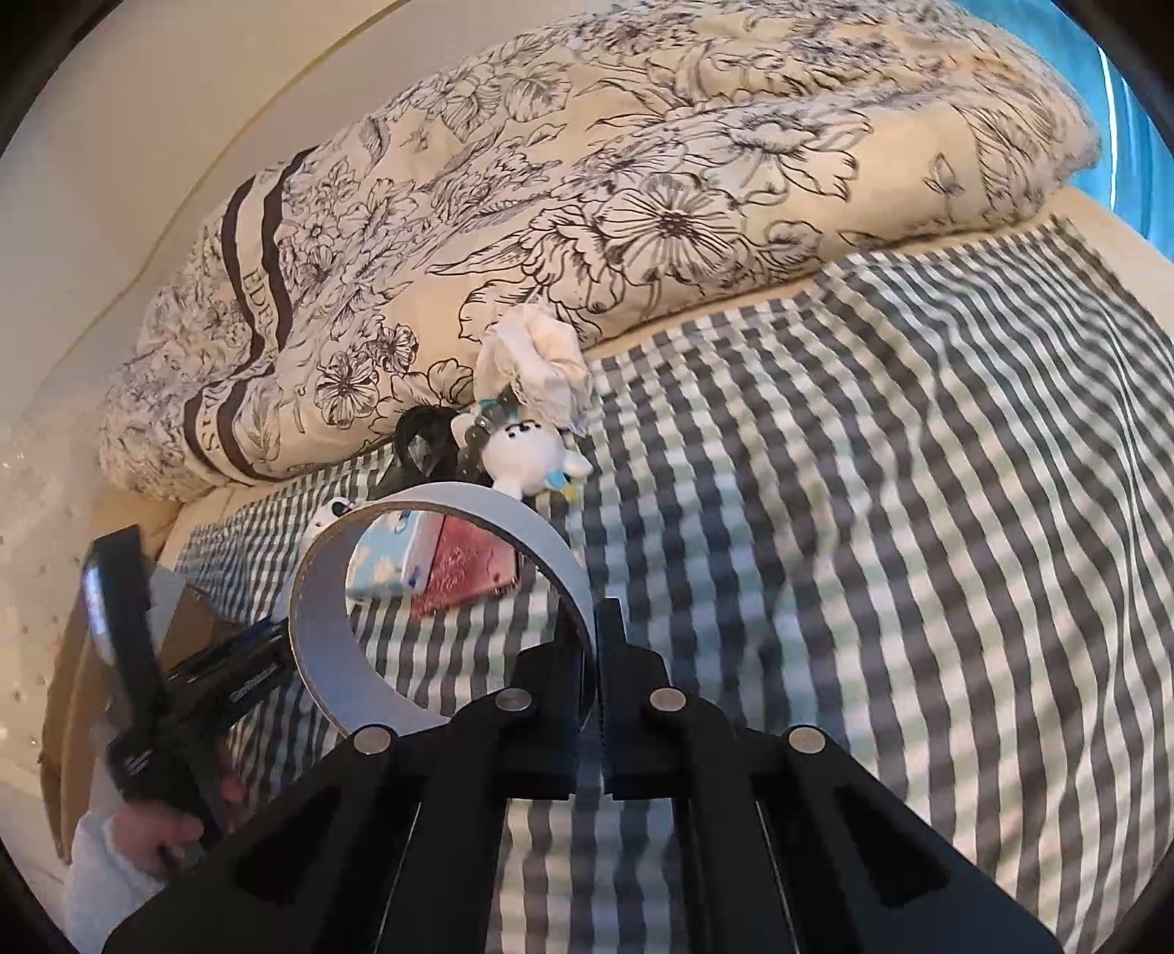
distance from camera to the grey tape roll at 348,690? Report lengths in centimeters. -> Maybe 12.6 cm.
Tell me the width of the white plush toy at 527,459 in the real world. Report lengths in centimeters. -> Around 4.0 cm, I'd say.
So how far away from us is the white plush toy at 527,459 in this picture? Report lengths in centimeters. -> 22.0 cm from the camera.
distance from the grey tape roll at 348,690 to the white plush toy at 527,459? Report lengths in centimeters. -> Straight line: 13.5 cm.
